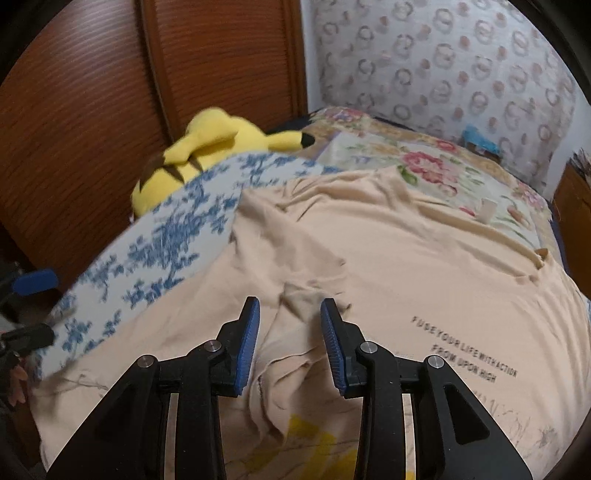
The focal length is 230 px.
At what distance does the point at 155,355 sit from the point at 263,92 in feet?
3.409

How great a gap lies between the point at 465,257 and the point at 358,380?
0.159m

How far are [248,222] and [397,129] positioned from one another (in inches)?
46.16

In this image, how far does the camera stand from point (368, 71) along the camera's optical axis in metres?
1.349

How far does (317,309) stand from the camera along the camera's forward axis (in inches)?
5.11

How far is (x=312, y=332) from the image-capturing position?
0.122 meters

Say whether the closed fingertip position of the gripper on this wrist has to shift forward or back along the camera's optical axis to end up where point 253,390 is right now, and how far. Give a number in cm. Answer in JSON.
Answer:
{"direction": "back", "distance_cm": 2.5}

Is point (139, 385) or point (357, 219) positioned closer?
point (139, 385)

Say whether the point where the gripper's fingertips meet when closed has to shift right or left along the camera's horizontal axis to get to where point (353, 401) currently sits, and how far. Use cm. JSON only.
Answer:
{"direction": "right", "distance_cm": 3.5}

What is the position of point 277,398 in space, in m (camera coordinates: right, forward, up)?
(-0.006, 0.103, -0.083)

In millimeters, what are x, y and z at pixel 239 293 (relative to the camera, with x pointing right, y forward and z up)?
(-33, 151, -33)

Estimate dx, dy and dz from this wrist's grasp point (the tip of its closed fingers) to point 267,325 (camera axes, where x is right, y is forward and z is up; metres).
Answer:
(-0.014, 0.003, -0.013)

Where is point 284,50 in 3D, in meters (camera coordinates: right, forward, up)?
(-0.016, 0.793, 0.926)

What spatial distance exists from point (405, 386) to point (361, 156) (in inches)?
34.88

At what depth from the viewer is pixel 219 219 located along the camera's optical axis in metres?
0.215

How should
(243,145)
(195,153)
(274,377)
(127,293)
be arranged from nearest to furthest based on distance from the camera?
(274,377)
(127,293)
(195,153)
(243,145)

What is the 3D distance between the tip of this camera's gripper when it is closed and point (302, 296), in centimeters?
1.1

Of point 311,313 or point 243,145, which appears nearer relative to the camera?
point 311,313

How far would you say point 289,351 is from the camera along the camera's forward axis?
11.5cm

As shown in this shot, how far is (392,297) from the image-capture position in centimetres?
14.1

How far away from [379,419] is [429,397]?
0.075ft

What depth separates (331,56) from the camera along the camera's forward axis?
55.92 inches

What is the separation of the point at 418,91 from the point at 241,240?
6.169 ft

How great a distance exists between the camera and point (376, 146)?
888 millimetres

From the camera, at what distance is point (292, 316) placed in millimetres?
131

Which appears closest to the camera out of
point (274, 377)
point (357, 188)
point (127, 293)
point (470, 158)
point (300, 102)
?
point (274, 377)

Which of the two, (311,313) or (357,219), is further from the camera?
(357,219)
